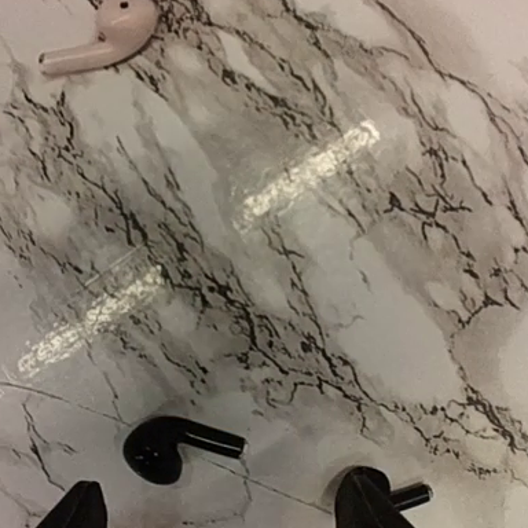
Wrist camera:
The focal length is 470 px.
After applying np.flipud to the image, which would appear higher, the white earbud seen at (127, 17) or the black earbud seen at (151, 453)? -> the black earbud
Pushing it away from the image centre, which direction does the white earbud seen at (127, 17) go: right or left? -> left
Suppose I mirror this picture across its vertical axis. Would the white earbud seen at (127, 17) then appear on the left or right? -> right
